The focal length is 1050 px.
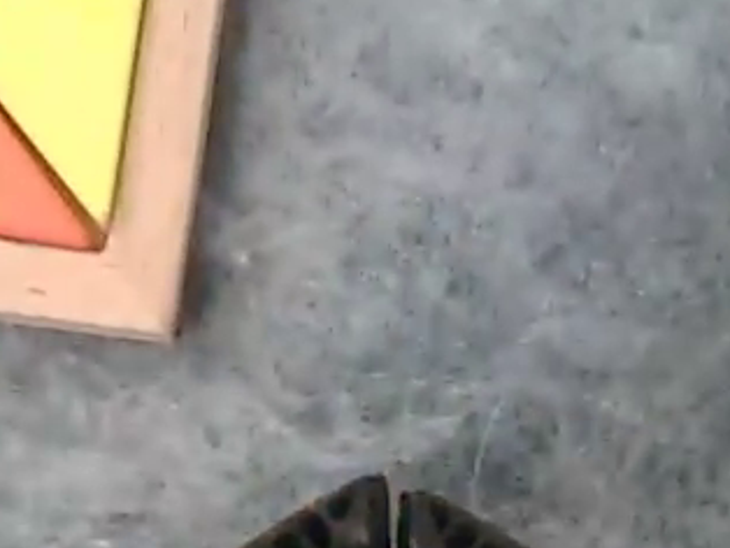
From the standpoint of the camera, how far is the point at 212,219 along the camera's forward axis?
0.472 feet

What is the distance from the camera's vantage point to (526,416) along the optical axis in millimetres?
143

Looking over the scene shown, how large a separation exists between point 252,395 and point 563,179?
2.10 inches

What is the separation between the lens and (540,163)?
15.0 cm

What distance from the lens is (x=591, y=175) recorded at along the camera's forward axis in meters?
0.151

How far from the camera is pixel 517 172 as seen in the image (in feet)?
0.491

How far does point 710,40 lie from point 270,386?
3.26 inches

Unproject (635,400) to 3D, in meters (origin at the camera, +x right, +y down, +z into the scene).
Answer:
(0.038, 0.018, 0.145)

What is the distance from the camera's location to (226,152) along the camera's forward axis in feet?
0.479

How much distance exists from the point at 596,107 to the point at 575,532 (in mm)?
61

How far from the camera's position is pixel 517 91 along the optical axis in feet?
0.499

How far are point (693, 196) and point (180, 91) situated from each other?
0.074 meters

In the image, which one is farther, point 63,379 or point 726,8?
point 726,8

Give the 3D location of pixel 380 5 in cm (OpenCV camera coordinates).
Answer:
(0.2, -3.8, 15.2)

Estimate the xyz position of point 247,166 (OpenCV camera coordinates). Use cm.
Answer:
(-1.6, -1.5, 14.6)

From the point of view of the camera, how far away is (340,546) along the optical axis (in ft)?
0.365

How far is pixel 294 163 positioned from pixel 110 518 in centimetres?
5.3

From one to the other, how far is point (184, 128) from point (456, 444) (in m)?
0.055

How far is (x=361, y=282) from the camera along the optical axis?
145mm
